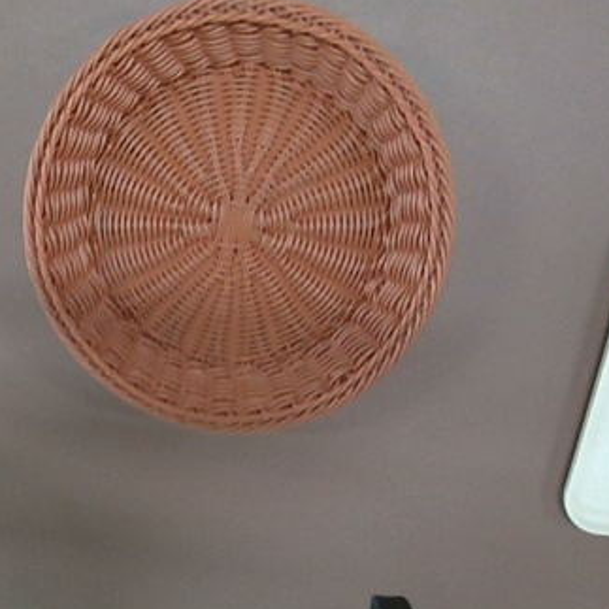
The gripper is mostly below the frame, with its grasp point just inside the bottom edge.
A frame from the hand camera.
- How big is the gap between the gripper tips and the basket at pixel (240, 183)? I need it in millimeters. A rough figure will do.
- 415mm
